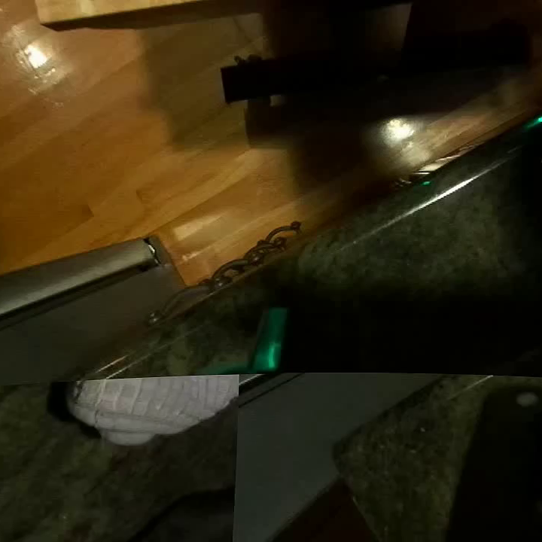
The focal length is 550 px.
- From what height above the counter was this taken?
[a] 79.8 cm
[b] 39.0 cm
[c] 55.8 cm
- b
